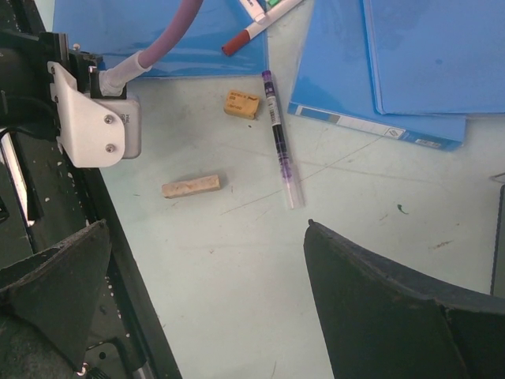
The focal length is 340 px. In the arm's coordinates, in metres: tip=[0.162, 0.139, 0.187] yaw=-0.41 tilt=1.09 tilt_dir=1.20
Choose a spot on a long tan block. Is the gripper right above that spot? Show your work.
Long tan block: pixel (190, 185)
Going straight down, the gripper lands at: (222, 243)
Offset right in the image ≈ -0.029 m
Offset up in the image ≈ 0.053 m
Image right, in the arm's axes = (cos(yaw), sin(yaw)) = (cos(-0.41), sin(-0.41)) = (0.917, -0.399)
Image up, in the arm's axes = (-sin(yaw), cos(yaw)) = (0.399, 0.917)
Move = offset right × image right + offset up × image up = -0.029 × (0.917, -0.399) + 0.053 × (0.399, 0.917) = (-0.005, 0.060) m
Target = tip + move = (0.162, 0.139) + (-0.005, 0.060) = (0.157, 0.199) m
Length of the move = √((-0.005)² + 0.060²) = 0.060 m
Lined up (within 0.02 m)? 0.060 ≥ 0.02, so no
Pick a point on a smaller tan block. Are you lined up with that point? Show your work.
Smaller tan block: pixel (242, 103)
Going straight down, the gripper lands at: (222, 243)
Offset right in the image ≈ 0.022 m
Offset up in the image ≈ 0.135 m
Image right, in the arm's axes = (cos(yaw), sin(yaw)) = (cos(-0.41), sin(-0.41)) = (0.917, -0.399)
Image up, in the arm's axes = (-sin(yaw), cos(yaw)) = (0.399, 0.917)
Move = offset right × image right + offset up × image up = 0.022 × (0.917, -0.399) + 0.135 × (0.399, 0.917) = (0.074, 0.115) m
Target = tip + move = (0.162, 0.139) + (0.074, 0.115) = (0.236, 0.254) m
Length of the move = √(0.074² + 0.115²) = 0.137 m
Lined up (within 0.02 m)? 0.137 ≥ 0.02, so no
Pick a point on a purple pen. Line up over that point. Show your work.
Purple pen: pixel (280, 139)
Going straight down, the gripper lands at: (222, 243)
Offset right in the image ≈ 0.058 m
Offset up in the image ≈ 0.099 m
Image right, in the arm's axes = (cos(yaw), sin(yaw)) = (cos(-0.41), sin(-0.41)) = (0.917, -0.399)
Image up, in the arm's axes = (-sin(yaw), cos(yaw)) = (0.399, 0.917)
Move = offset right × image right + offset up × image up = 0.058 × (0.917, -0.399) + 0.099 × (0.399, 0.917) = (0.093, 0.068) m
Target = tip + move = (0.162, 0.139) + (0.093, 0.068) = (0.255, 0.207) m
Length of the move = √(0.093² + 0.068²) = 0.115 m
Lined up already (within 0.02 m)? 0.115 ≥ 0.02, so no
